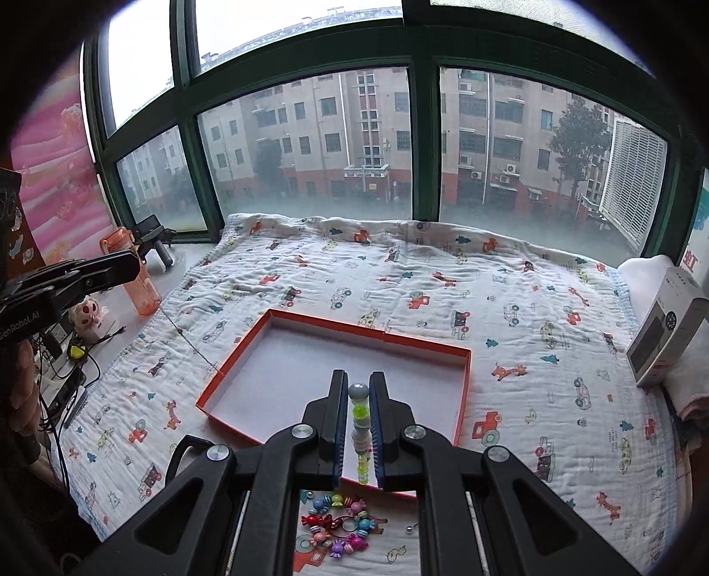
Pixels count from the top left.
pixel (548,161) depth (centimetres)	39.0
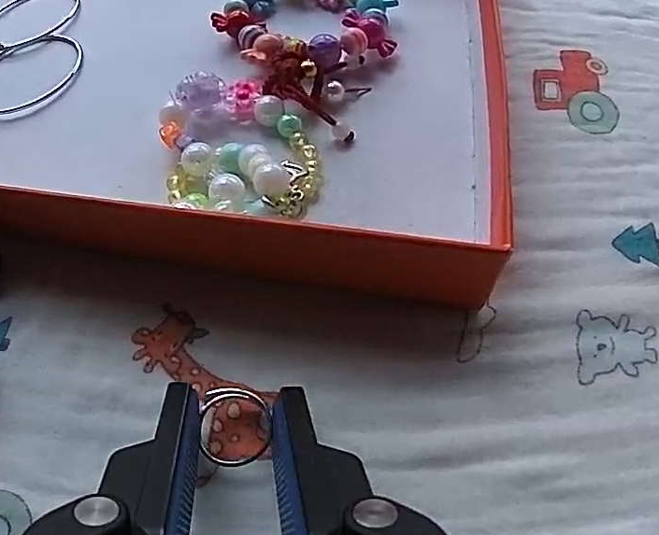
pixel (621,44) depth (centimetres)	21.1
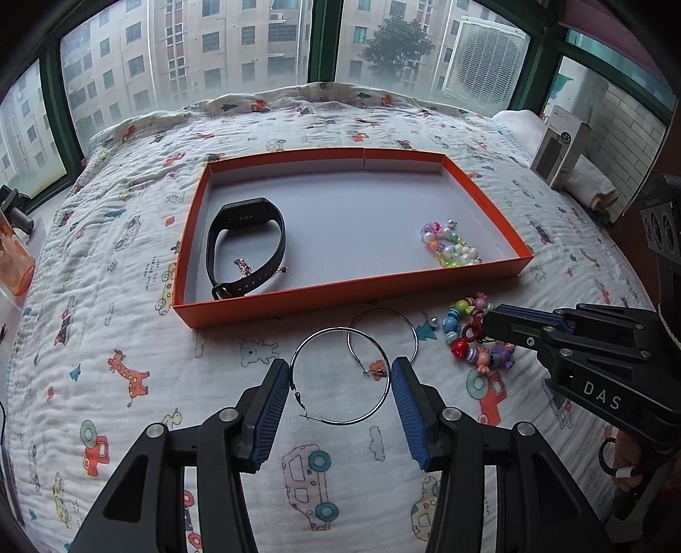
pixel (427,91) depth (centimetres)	49.5
